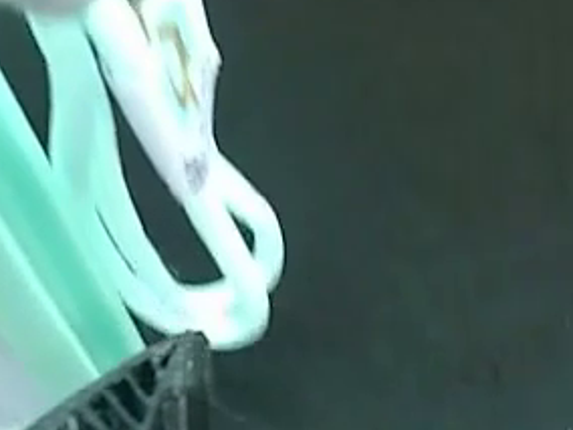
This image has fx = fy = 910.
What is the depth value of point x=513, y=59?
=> Roughly 29.1cm
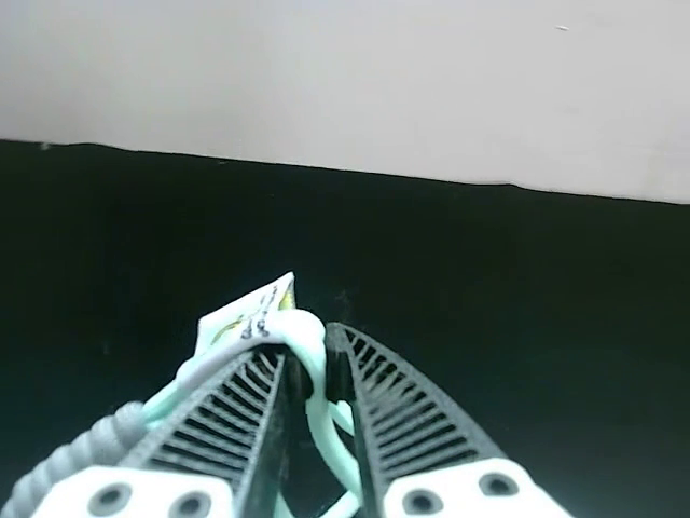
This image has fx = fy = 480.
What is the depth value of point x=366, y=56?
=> Roughly 38.5cm
